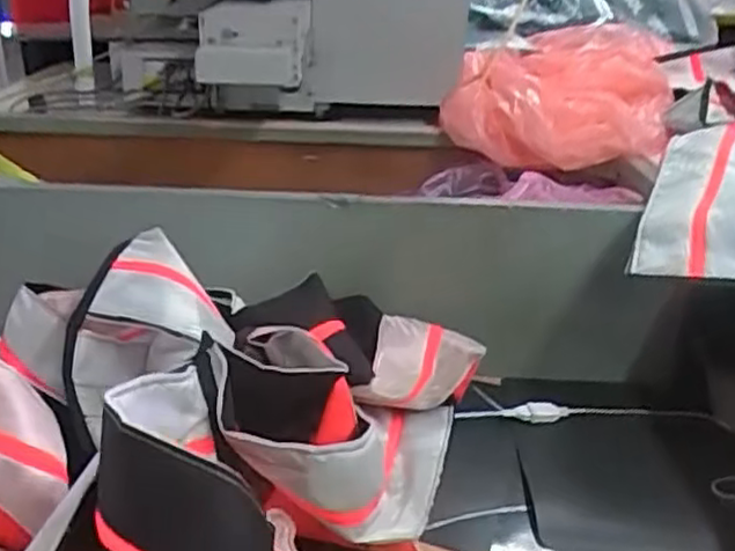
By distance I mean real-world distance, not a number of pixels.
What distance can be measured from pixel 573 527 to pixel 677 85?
0.891 meters

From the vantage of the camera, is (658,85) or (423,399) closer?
(423,399)

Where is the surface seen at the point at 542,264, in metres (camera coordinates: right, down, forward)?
(0.218, -0.014, 0.986)

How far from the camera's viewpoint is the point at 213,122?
123.9 centimetres

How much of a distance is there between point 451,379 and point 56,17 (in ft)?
4.021

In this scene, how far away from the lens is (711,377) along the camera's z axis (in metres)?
1.068

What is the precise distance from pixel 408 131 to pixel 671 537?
28.21 inches

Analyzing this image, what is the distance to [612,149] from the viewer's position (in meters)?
1.241

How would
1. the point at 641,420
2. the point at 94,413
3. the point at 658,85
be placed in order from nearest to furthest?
the point at 94,413, the point at 641,420, the point at 658,85

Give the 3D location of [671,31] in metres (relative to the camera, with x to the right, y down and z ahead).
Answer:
(0.957, -0.767, 2.504)

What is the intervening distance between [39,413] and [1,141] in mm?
744

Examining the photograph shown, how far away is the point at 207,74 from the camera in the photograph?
1.125m

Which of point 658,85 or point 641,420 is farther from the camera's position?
point 658,85

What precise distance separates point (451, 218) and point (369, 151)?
358mm

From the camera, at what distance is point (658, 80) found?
4.472 ft

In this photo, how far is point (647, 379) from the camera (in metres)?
1.051

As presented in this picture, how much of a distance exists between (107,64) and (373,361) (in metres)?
0.961

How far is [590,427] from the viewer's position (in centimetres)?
94.5

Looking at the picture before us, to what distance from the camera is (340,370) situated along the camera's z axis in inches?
25.16

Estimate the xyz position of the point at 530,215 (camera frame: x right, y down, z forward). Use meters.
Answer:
(0.202, -0.074, 0.976)

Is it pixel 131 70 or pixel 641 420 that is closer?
pixel 641 420

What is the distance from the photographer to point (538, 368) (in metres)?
1.034

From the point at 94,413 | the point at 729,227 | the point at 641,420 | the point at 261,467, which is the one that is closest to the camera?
the point at 261,467
